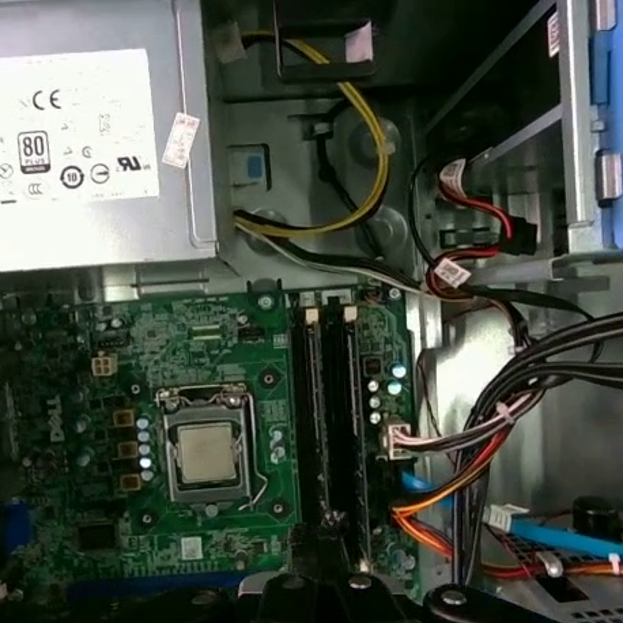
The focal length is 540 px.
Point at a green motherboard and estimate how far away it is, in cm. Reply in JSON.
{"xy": [155, 408], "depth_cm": 30.5}
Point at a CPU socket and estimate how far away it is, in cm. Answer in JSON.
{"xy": [210, 418], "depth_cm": 30.1}
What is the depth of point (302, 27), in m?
0.161
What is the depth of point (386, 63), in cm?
26.0
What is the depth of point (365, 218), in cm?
26.2
